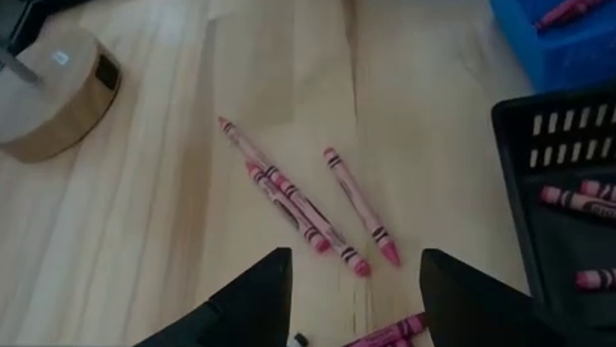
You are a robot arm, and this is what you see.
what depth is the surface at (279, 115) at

31.9 cm.

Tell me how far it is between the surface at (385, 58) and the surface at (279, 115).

Looks like 9.0 cm.

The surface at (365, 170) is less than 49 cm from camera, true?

yes

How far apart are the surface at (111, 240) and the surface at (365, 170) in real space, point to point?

The distance is about 19.6 cm.

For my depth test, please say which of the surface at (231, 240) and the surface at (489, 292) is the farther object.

The surface at (231, 240) is farther.

